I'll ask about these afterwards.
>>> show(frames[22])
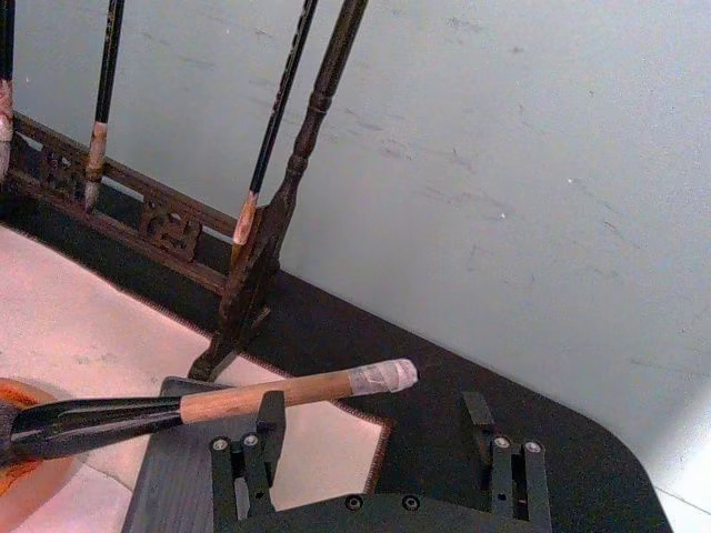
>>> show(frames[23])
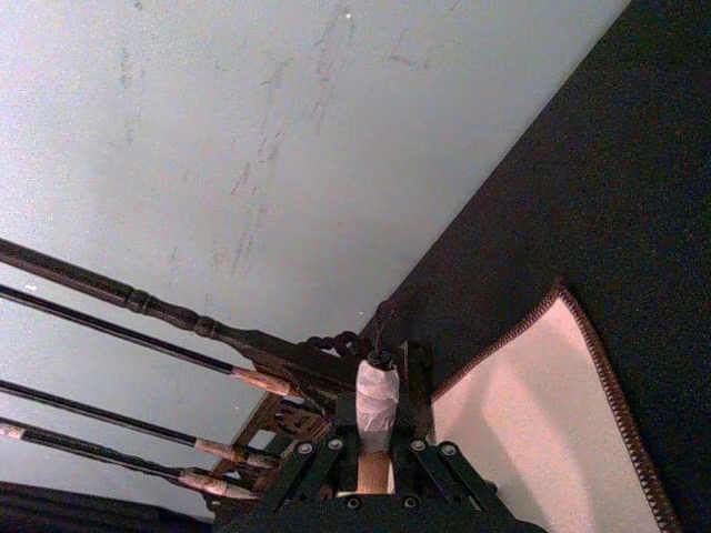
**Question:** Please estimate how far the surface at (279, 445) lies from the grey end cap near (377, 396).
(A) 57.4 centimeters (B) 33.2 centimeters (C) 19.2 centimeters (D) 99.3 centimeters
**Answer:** A

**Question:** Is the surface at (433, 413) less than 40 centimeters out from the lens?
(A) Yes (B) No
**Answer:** A

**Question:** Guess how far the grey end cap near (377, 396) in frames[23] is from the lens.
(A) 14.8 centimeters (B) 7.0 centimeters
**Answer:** A

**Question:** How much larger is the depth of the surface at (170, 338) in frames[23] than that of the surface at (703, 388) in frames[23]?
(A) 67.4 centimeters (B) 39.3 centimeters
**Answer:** B

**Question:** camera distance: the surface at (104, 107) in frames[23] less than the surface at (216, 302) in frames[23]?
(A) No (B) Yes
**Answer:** B

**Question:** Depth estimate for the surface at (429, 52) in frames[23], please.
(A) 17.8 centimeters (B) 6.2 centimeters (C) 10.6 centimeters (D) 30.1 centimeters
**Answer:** D

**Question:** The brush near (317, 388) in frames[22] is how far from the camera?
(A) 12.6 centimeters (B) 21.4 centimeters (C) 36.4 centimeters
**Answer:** B

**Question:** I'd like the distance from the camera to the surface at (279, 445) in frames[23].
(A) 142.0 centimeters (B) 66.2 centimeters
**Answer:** B

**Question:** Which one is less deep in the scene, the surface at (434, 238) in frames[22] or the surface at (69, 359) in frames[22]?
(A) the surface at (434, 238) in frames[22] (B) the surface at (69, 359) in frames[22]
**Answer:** B

